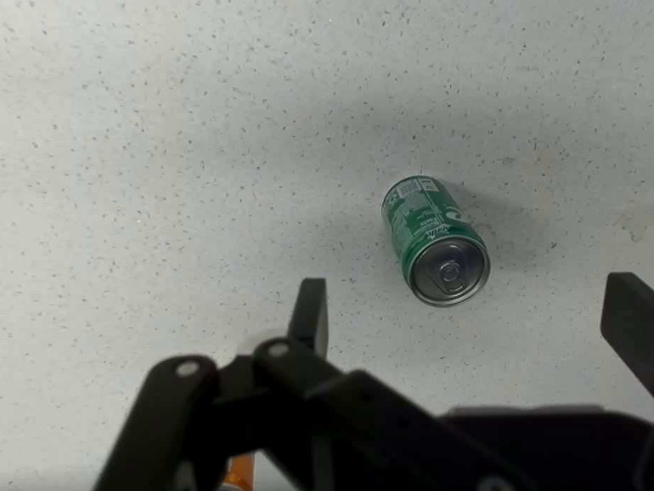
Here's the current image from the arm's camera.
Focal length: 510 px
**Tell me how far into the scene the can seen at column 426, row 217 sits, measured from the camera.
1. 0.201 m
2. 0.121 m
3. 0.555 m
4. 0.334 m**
4

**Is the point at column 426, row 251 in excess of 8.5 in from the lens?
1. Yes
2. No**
1

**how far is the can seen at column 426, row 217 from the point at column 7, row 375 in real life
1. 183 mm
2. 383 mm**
2

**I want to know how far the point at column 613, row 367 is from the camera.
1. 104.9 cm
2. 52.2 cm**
2

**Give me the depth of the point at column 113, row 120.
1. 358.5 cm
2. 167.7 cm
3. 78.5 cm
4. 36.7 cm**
4

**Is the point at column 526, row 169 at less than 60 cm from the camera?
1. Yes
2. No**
1

